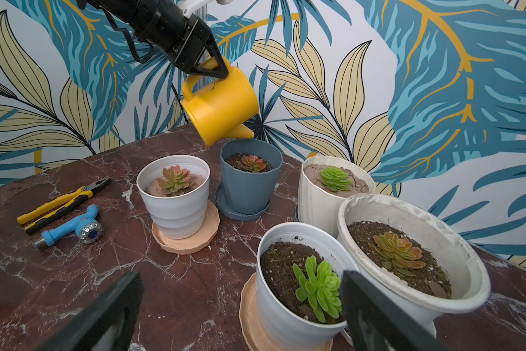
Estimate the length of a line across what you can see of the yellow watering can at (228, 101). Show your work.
Real size ≈ 10.7 cm
Opposite edges: (191, 121), (253, 89)
Size in pixels = √((253 - 191)² + (121 - 89)²) = 70 px
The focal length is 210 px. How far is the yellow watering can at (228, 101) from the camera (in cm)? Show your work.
Distance = focal length × real size / size in pixels = 210 × 10.7 / 70 = 32.1 cm
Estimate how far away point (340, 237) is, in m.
0.256
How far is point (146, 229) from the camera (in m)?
0.375
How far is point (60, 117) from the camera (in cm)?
55.4
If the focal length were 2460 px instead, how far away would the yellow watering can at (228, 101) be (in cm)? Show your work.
Distance = focal length × real size / size in pixels = 2460 × 10.7 / 70 = 376.0 cm
